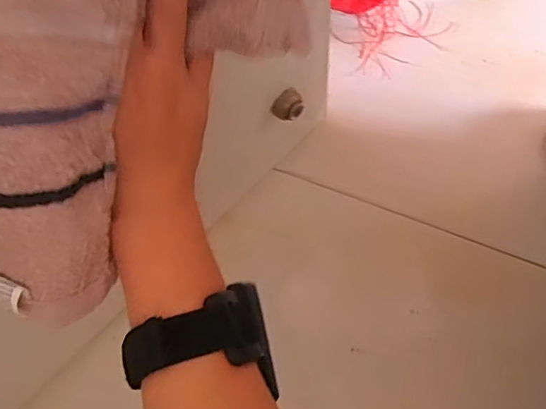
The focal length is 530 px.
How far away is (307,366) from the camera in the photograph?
0.58 meters

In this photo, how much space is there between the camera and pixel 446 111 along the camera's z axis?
2.023 ft

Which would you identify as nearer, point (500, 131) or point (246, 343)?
point (246, 343)

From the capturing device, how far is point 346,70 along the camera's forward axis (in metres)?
0.63

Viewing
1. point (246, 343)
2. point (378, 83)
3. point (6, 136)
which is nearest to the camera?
point (6, 136)

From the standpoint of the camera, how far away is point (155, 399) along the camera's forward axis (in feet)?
0.78

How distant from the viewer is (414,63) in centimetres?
62.8

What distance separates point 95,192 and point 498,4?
590mm

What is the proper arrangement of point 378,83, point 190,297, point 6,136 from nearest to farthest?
1. point 6,136
2. point 190,297
3. point 378,83

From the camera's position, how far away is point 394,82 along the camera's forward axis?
0.62 m

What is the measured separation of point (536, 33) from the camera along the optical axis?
0.62 m

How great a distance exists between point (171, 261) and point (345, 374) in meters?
0.38

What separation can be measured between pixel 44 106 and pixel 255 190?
39.9 centimetres

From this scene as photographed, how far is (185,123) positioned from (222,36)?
49 millimetres

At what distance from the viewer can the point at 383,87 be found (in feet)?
2.05

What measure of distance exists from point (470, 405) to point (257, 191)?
326mm

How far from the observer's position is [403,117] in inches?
24.24

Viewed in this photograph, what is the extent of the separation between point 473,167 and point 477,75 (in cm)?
11.6

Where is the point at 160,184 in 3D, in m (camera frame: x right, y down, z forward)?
(-0.055, -0.011, 0.272)

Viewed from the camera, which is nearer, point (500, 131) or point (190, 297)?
point (190, 297)

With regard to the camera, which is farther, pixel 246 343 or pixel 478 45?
pixel 478 45

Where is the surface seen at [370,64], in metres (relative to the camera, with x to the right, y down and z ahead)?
(0.119, -0.171, 0.629)

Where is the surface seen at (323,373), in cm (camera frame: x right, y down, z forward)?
(5.7, 18.2, 58.1)
